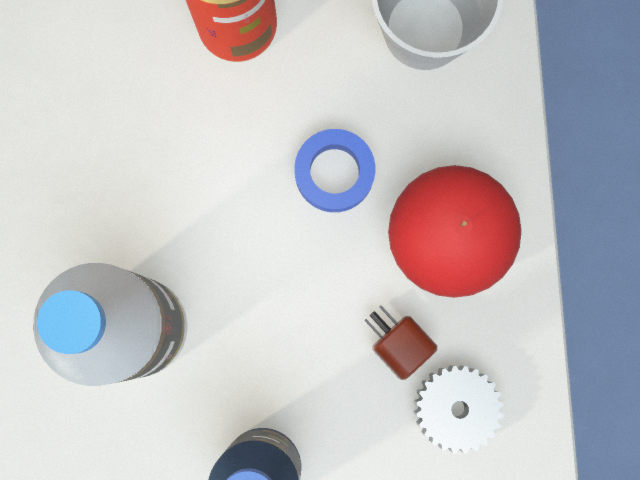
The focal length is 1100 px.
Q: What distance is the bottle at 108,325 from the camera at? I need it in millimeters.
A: 541
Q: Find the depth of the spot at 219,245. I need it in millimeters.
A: 720
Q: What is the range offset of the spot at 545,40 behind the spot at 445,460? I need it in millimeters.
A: 744
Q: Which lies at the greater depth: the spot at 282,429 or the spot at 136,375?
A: spot at 282,429
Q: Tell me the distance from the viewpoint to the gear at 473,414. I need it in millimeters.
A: 687
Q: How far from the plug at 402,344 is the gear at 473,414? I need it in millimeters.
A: 64
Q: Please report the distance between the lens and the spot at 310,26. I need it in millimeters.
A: 733
